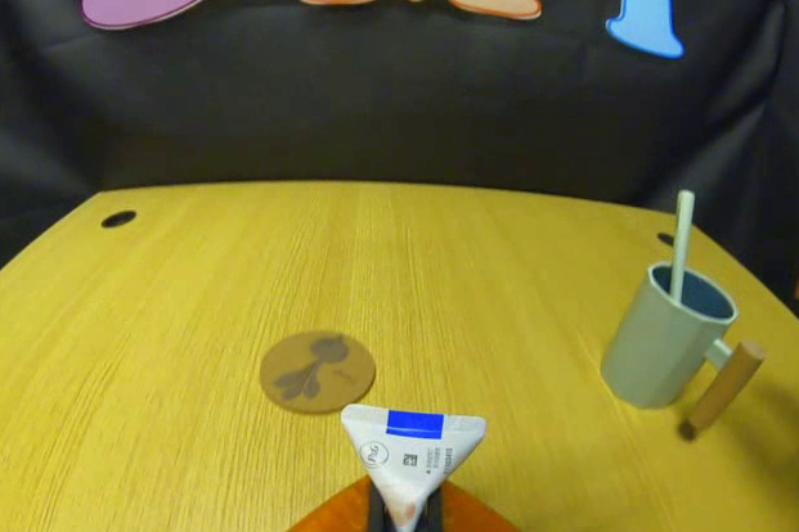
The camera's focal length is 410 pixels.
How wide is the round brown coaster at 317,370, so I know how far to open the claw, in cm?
8.2 centimetres
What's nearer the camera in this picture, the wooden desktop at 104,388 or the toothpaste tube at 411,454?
The toothpaste tube
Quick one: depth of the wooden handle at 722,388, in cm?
20.7 centimetres
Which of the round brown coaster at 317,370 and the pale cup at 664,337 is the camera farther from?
The round brown coaster
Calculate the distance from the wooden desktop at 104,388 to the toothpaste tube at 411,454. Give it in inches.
10.1 inches
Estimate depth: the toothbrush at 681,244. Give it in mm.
250 millimetres
